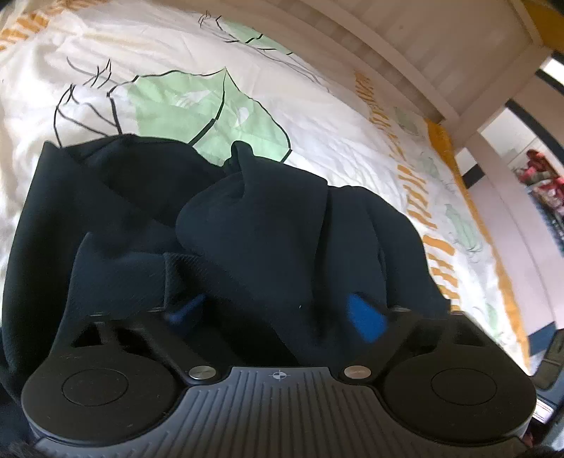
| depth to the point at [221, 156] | 24.9cm |
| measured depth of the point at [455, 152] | 98.2cm |
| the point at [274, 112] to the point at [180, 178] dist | 23.5cm |
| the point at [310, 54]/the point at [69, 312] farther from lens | The point at [310, 54] |
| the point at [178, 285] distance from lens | 12.8cm |
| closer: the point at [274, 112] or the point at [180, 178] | The point at [180, 178] |
